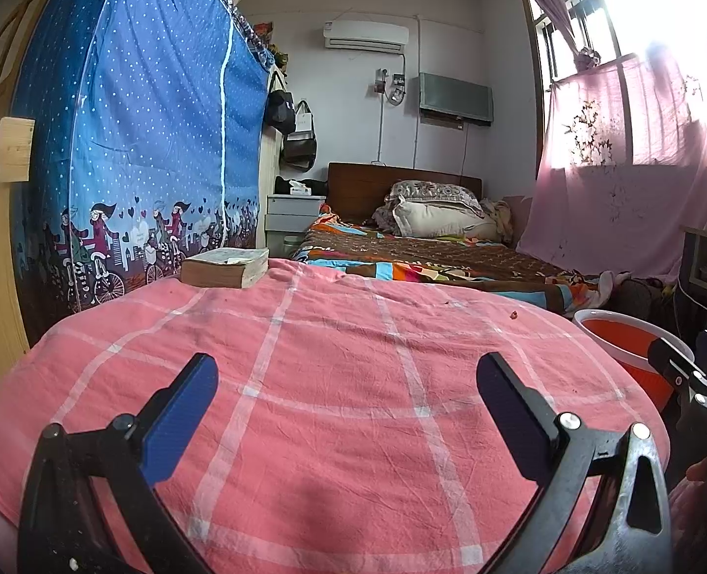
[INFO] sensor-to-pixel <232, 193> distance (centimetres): 128
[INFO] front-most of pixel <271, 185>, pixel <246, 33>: pixel <246, 33>
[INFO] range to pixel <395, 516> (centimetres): 10
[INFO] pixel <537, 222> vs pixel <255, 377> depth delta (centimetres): 148
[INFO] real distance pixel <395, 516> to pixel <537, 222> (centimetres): 202
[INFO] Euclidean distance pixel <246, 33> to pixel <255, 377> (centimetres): 178
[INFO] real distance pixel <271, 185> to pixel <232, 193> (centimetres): 102
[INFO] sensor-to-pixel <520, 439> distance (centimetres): 7
